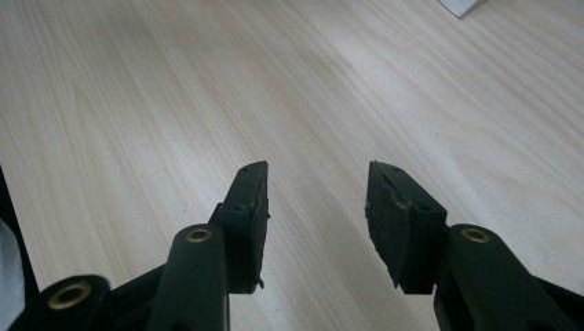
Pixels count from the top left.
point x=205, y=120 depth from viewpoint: 7.6 inches
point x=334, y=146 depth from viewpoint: 7.0 inches
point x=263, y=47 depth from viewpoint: 8.0 inches
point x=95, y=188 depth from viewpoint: 7.4 inches
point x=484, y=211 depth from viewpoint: 6.2 inches
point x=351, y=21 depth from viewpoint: 7.9 inches
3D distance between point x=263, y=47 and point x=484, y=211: 6.6 inches
